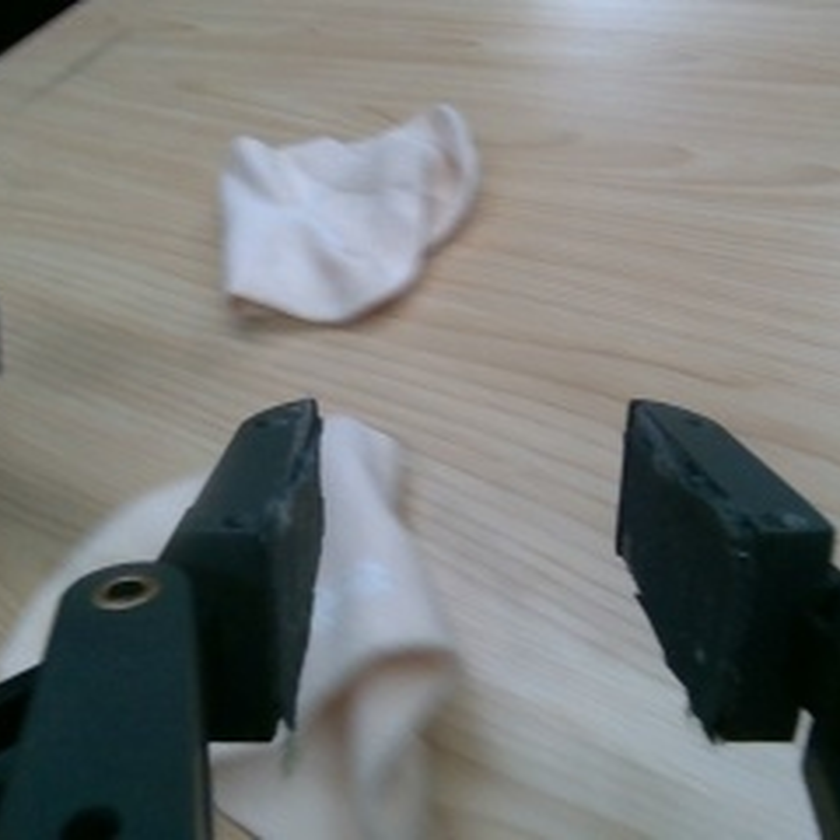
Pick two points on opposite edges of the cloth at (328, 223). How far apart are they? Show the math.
True size ≈ 8.5 cm
Endpoints: (225, 240), (470, 201)
Size in pixels = √((470 − 225)² + (240 − 201)²) = 248 px
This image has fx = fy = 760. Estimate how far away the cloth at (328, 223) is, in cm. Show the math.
Depth = focal length × true size ÷ size in pixels = 760 × 8.5 ÷ 248 = 26.0 cm
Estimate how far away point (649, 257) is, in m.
0.23
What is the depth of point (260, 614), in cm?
7.1
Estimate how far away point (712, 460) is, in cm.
8.2
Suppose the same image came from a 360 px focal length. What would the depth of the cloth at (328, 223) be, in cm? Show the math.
Depth = focal length × true size ÷ size in pixels = 360 × 8.5 ÷ 248 = 12.3 cm
